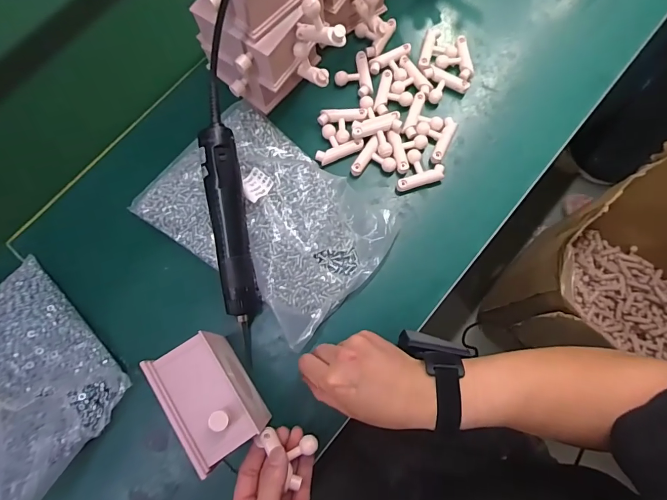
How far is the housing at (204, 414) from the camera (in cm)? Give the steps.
Endpoints: (141, 361), (205, 478)
Physical span ≈ 12.4 cm
Apparent span = √((205 − 141)² + (478 − 361)²) = 133 px
Focal length ≈ 390 px
Depth = focal length × physical span ÷ apparent span = 390 × 12.4 ÷ 133 = 36.4 cm
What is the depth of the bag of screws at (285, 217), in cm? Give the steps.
Endpoints: (189, 145), (358, 288)
Physical span ≈ 25.4 cm
Apparent span = √((358 − 189)² + (288 − 145)²) = 221 px
Depth = focal length × physical span ÷ apparent span = 390 × 25.4 ÷ 221 = 44.8 cm
